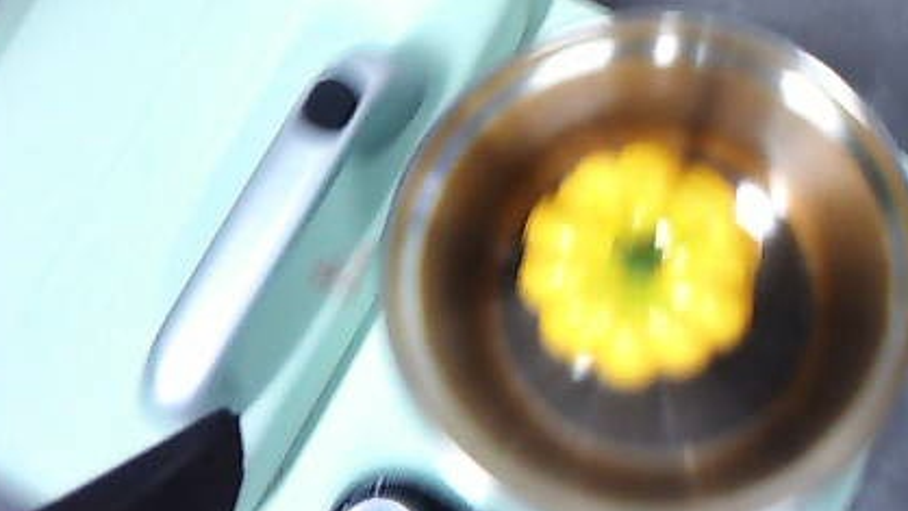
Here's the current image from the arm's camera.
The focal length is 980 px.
- Is it accurate to tell a viewer of this photo that the steamer sits on the left side of the pumpkin?
- No
- If the steamer is the target, which direction of camera turn would correct the aim, left or right?
- Right
- Is a small leftward camera yaw a good way to centre the pumpkin?
- No
